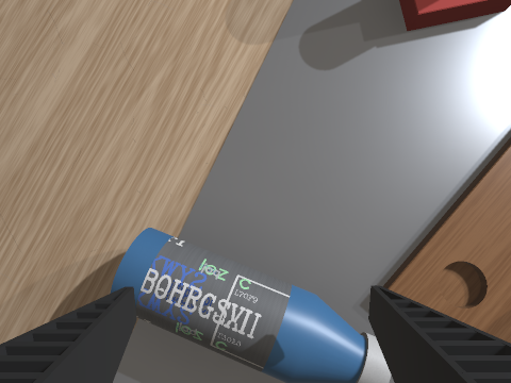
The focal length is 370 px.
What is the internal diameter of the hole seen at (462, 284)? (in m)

0.026

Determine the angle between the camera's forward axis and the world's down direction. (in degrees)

8

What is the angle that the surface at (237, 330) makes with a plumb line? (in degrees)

80

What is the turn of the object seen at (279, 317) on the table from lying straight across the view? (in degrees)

21

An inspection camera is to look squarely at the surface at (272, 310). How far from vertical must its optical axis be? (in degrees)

27

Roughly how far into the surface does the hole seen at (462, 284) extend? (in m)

0.007

